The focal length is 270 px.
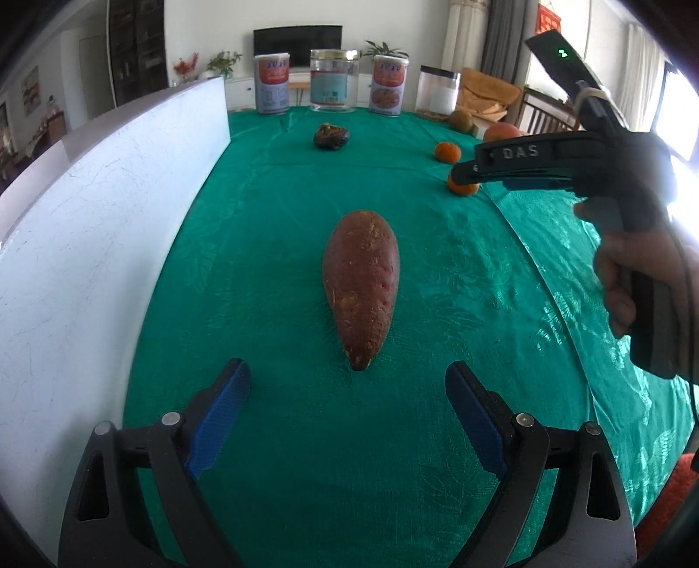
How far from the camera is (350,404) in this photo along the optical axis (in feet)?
0.364

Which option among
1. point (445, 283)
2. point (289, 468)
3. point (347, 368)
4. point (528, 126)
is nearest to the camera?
point (289, 468)

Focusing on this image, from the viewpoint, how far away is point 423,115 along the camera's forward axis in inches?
17.48

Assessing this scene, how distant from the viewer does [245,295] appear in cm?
14.5

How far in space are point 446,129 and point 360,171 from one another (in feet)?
0.935

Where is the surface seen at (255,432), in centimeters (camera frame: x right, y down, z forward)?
(-3.9, 6.1, 9.9)

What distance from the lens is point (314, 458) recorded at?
3.71 inches

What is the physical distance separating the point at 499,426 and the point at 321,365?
0.082 m

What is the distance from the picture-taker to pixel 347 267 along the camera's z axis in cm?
11.9

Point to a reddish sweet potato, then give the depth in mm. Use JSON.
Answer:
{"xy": [361, 286], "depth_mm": 114}

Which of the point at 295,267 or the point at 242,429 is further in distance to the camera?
the point at 295,267

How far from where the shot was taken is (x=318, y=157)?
0.881 ft

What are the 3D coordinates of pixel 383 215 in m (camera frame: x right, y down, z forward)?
(0.029, -0.057, 0.202)

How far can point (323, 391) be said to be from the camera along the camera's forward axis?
114mm

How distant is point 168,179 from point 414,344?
20.7 centimetres

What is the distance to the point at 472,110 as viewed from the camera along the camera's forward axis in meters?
1.415

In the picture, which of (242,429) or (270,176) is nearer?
(242,429)

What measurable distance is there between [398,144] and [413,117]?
0.195 m

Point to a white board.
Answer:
[88,227]
